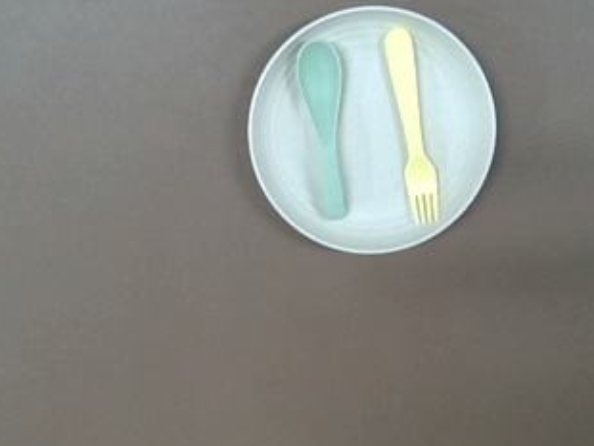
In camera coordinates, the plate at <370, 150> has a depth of 62.4 centimeters.
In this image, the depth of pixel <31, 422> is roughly 68.1 centimeters.
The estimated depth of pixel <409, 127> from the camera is 61.3 centimeters.
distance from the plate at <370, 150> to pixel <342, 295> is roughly 13.0 centimeters
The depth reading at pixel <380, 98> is 61.5 centimeters.
